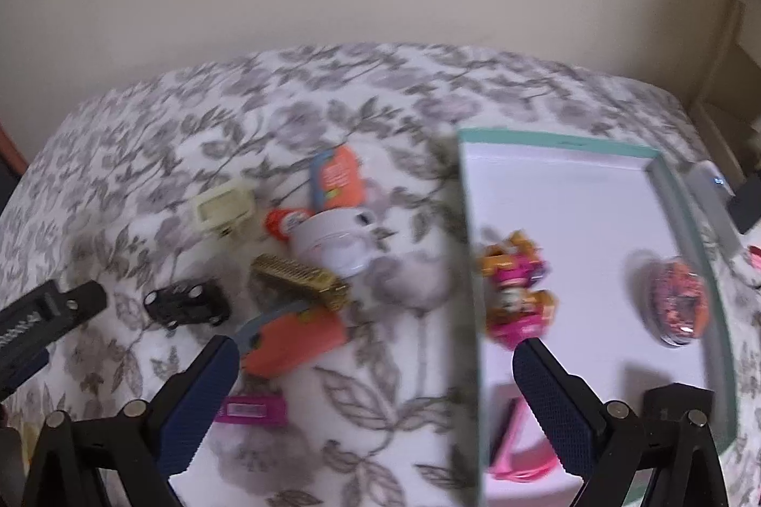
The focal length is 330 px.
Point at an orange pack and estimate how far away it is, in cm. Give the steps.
Position in the image: (293, 340)
Opposite edges: (279, 317), (302, 364)
Size in pixels = √((302 - 279)² + (364 - 317)²) = 52 px
Real size ≈ 3.3 cm
Depth = focal length · real size / size in pixels = 330 · 3.3 / 52 = 20.9 cm
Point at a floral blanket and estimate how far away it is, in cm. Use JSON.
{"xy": [162, 142], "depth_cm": 34.9}
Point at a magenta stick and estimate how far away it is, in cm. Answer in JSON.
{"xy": [251, 410], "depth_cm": 17.9}
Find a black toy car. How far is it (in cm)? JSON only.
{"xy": [188, 303], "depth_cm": 20.1}
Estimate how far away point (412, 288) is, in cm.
22.5
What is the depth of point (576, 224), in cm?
23.3
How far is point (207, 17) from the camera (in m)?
0.398
